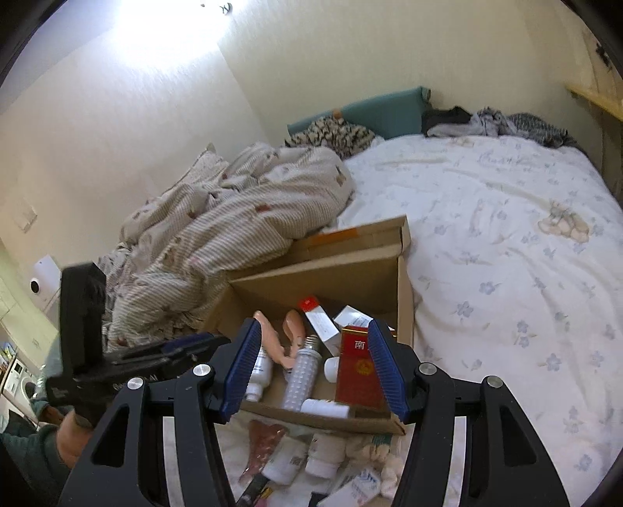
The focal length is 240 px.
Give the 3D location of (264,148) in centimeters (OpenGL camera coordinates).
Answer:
(-19.7, 44.6, -87.8)

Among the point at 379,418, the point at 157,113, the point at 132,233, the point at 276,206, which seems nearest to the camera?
the point at 379,418

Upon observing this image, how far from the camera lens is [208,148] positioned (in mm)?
1375

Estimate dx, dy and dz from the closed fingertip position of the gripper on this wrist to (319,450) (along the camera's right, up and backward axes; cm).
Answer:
(0.5, -15.6, -5.7)

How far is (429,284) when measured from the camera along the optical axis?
0.315m

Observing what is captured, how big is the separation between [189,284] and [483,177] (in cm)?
69.5

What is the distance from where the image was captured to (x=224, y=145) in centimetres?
147.7

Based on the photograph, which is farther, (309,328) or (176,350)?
(309,328)

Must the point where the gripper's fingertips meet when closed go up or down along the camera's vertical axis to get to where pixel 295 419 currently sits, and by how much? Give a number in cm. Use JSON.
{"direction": "down", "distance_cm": 12.5}

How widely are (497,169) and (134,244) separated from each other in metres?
1.079

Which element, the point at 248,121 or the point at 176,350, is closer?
the point at 176,350

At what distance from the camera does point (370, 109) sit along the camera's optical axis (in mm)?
932

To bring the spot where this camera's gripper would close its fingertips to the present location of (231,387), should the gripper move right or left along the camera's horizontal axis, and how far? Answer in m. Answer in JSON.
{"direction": "left", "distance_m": 0.031}

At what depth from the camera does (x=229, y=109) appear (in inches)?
56.39

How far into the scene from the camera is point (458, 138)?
2.189 ft

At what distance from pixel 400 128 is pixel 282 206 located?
30.84 inches

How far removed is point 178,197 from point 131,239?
0.806 ft

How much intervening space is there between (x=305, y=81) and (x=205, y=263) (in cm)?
125.9

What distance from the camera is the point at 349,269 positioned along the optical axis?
0.294 meters

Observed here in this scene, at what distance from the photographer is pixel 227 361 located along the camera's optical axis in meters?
0.084

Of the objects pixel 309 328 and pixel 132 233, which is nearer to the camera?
pixel 309 328

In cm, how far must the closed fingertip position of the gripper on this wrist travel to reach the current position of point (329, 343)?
15.8

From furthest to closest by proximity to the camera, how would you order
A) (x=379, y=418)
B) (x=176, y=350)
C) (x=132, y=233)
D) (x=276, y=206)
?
(x=132, y=233), (x=276, y=206), (x=379, y=418), (x=176, y=350)

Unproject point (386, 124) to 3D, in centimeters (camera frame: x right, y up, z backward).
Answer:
(33.5, 61.5, -93.4)

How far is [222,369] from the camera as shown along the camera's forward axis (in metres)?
0.079

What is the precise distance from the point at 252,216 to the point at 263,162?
1.561 ft

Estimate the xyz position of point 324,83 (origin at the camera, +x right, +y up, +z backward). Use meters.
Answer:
(0.063, 0.951, -1.041)
